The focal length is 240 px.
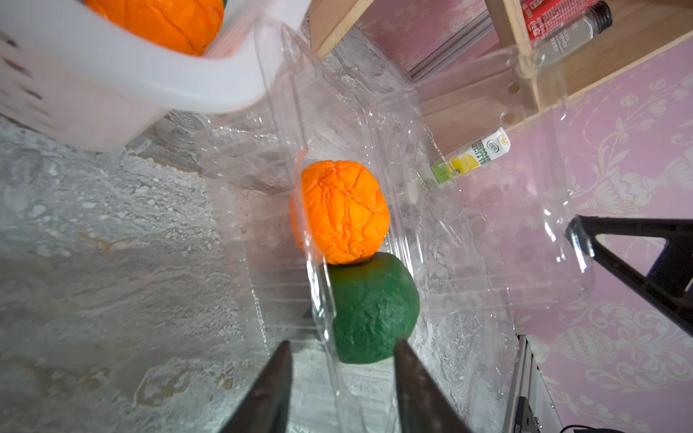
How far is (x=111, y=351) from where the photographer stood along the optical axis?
0.348 ft

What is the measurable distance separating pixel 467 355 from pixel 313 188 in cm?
35.1

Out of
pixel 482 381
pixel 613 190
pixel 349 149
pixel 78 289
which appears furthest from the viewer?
pixel 613 190

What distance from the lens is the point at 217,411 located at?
12.5cm

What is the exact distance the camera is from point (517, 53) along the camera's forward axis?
1.178ft

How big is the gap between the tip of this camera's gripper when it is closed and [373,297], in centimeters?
4.5

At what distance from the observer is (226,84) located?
67 millimetres

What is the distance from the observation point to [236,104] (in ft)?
0.222

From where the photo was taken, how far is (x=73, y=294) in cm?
10.4

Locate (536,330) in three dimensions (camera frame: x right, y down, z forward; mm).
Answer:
(480, 276, 607)

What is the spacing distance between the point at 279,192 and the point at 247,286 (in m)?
0.077

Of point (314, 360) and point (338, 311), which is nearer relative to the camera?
point (338, 311)

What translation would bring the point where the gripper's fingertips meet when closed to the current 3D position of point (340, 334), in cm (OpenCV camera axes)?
(-0.2, 1.1, 3.6)

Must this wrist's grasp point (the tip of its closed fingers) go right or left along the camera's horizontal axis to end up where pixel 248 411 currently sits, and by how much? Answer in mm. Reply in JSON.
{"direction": "left", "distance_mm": 25}

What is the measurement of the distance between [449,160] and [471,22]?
0.395 meters

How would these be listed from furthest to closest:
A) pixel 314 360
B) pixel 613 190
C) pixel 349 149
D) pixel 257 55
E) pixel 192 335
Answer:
1. pixel 613 190
2. pixel 349 149
3. pixel 314 360
4. pixel 192 335
5. pixel 257 55

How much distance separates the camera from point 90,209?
11.7cm

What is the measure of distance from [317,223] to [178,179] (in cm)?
9.1

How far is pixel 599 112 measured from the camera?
1.702ft

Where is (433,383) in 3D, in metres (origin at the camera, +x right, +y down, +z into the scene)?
(0.026, 0.047, 0.071)

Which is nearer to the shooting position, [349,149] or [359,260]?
[359,260]

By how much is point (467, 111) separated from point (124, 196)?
2.050ft

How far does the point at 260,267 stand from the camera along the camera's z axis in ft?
0.555

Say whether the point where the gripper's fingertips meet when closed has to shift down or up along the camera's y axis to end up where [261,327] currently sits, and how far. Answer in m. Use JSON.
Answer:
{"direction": "down", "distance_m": 0.019}

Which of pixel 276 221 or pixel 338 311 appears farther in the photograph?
pixel 276 221

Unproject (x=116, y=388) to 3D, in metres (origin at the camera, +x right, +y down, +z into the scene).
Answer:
(-0.097, 0.070, 0.103)

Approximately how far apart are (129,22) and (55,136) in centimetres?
6.1
